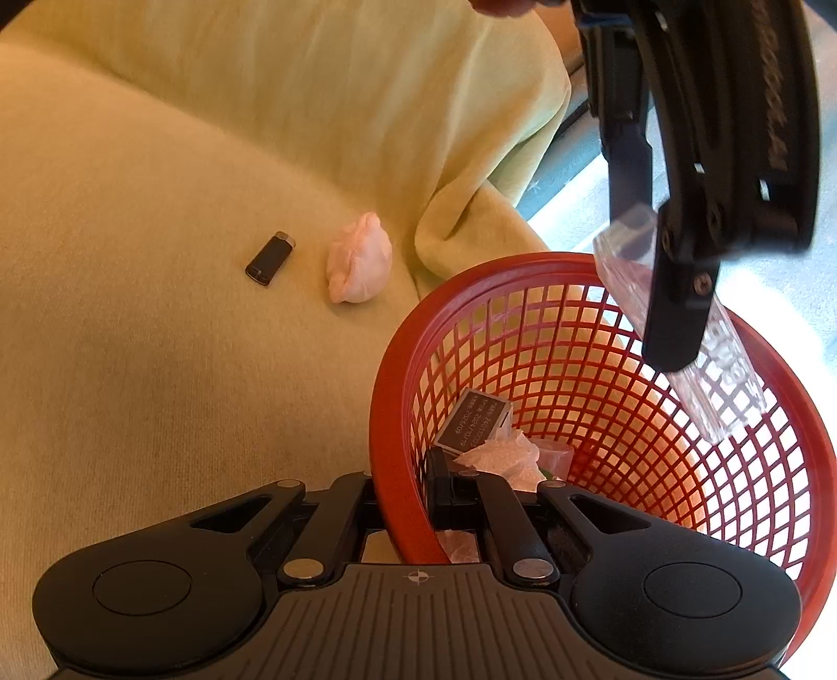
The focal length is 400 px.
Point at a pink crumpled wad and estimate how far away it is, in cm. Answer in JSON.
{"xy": [359, 259], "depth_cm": 39.4}
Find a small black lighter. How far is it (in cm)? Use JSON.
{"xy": [271, 258], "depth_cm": 36.4}
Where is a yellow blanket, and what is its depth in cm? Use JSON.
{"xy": [157, 314], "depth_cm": 24.3}
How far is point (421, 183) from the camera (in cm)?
59.6
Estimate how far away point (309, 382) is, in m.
0.313
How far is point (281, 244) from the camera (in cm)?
38.8
